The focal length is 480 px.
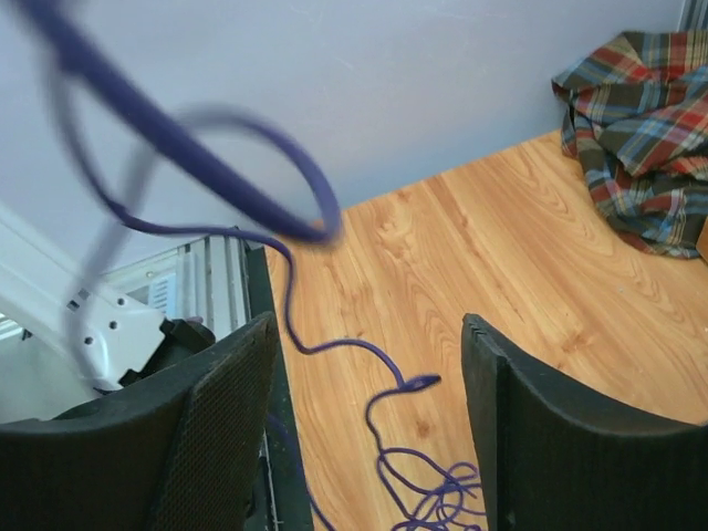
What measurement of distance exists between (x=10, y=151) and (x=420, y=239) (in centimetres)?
49.4

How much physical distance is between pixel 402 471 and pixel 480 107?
50.4cm

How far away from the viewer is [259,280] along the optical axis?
2.095ft

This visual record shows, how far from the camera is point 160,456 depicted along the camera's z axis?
7.2 centimetres

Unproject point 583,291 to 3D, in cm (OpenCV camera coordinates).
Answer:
(24.2, 2.7, 48.2)

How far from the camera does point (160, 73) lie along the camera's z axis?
1.823 feet

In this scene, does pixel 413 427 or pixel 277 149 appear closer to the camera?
pixel 413 427

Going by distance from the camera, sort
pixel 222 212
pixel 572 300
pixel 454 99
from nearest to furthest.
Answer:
pixel 572 300, pixel 454 99, pixel 222 212

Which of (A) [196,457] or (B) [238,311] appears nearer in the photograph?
(A) [196,457]

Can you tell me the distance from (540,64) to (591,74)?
2.78 inches

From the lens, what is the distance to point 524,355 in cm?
10.4

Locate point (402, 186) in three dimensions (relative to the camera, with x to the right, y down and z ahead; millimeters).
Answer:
(76, -122, 733)

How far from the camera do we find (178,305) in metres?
0.633

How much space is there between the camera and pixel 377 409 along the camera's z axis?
1.505ft

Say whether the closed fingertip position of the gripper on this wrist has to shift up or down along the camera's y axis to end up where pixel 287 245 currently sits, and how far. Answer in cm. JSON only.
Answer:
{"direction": "up", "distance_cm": 4.7}

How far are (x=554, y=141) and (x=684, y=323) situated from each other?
0.326 m

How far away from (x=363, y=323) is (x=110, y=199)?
0.381 meters

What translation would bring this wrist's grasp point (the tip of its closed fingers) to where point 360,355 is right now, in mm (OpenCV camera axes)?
(2, 77, 358)

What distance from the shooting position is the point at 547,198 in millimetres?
585

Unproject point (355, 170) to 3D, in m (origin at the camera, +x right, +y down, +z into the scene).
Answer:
(0.004, -0.139, 0.700)

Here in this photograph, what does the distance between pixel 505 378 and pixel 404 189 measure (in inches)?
23.54

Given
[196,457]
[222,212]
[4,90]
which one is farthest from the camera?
[222,212]

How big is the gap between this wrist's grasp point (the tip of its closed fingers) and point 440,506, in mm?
304

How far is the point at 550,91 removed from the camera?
0.680 m

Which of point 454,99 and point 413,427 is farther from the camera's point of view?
point 454,99

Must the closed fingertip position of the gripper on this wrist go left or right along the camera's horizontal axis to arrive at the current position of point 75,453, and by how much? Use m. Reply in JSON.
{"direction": "left", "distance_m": 0.035}

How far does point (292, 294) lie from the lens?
1.950 ft
